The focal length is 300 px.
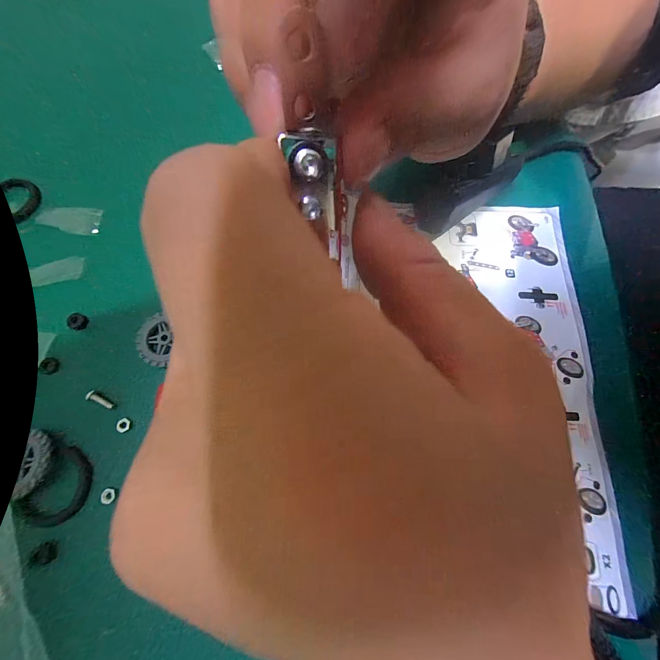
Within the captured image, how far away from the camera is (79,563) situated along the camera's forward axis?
150 mm

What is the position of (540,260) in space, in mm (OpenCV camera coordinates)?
(135, -45, 190)

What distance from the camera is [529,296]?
0.181 m

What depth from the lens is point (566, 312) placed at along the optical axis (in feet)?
0.581

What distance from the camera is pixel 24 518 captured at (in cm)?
14.6

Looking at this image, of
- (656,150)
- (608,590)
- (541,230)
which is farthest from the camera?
(656,150)

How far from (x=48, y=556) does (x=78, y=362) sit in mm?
98

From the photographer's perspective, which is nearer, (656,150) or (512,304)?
(512,304)

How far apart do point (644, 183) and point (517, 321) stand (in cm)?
64.8

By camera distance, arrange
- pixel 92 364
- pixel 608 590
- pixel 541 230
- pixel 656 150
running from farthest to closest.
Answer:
1. pixel 656 150
2. pixel 541 230
3. pixel 92 364
4. pixel 608 590

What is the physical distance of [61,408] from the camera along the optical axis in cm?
16.5

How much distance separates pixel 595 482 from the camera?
151 mm

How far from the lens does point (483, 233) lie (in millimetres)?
197

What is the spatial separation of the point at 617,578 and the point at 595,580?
1.0 cm

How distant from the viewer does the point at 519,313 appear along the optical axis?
0.178 m

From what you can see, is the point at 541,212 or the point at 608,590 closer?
the point at 608,590

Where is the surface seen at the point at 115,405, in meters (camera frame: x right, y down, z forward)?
(-0.121, 0.043, 0.167)

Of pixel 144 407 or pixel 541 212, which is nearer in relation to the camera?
pixel 144 407

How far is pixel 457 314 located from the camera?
7.1cm

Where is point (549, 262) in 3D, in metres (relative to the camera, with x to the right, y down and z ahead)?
(0.141, -0.043, 0.189)

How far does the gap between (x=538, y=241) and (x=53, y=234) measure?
32.2cm

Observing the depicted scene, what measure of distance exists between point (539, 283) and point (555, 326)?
0.094ft

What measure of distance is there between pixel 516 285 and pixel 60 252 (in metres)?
0.296
